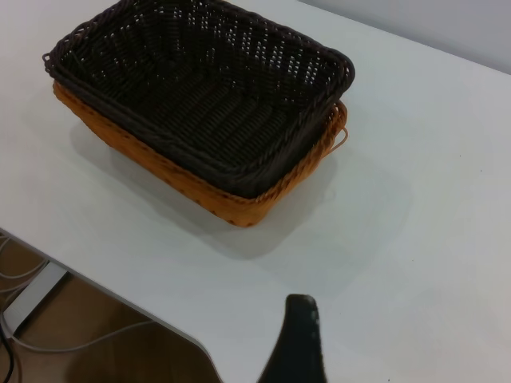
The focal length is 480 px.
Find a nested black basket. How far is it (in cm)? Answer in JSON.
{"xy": [199, 88], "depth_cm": 66.3}
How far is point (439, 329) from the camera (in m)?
0.492
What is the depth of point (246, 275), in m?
0.524
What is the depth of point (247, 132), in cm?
61.5
